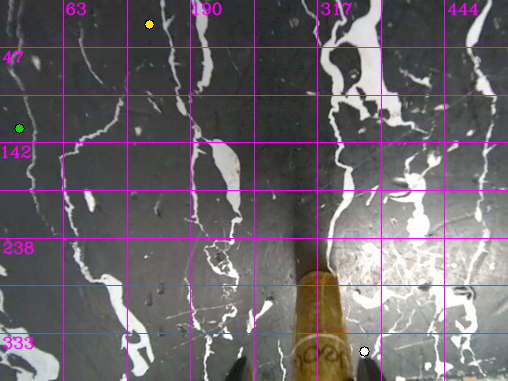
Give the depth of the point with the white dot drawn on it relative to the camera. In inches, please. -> 5.6
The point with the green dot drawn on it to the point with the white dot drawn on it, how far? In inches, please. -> 6.2
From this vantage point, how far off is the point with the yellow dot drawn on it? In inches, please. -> 4.3
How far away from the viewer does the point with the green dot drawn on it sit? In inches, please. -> 5.1
